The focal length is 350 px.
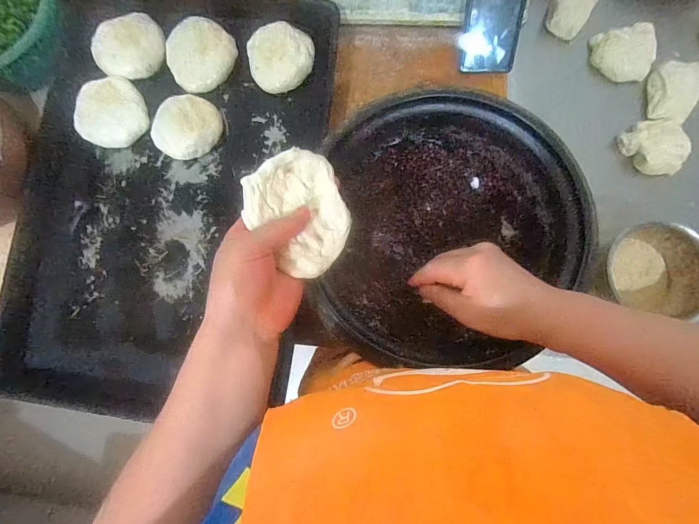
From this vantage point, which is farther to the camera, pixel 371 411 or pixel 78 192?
pixel 78 192

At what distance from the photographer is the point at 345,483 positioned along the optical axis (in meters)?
0.180

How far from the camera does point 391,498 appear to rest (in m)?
0.170

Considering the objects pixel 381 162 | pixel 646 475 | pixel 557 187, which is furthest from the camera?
pixel 381 162

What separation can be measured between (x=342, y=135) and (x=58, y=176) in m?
0.447

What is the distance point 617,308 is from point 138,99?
0.648 meters

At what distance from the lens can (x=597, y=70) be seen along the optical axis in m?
0.534

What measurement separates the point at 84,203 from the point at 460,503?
1.981 ft

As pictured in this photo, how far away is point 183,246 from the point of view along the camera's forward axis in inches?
19.87

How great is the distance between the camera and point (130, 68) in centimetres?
52.1

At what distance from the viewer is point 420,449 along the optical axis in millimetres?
188

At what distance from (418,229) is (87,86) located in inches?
20.42

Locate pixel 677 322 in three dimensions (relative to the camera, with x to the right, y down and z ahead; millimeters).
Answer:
(253, 47, 273)

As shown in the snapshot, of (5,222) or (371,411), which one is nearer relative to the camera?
(371,411)

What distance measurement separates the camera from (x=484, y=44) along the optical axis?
0.491 meters

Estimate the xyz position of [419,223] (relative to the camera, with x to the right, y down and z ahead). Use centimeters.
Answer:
(9.0, -5.0, 45.7)

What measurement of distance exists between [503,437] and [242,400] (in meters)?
0.179

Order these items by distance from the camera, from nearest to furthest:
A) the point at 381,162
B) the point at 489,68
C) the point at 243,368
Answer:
the point at 243,368 → the point at 381,162 → the point at 489,68

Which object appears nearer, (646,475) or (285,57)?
(646,475)

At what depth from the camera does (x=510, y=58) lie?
49.7cm

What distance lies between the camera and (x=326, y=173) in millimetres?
303

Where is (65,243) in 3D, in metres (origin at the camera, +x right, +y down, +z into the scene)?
(-0.406, -0.026, 0.504)

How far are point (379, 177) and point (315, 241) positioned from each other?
194 millimetres
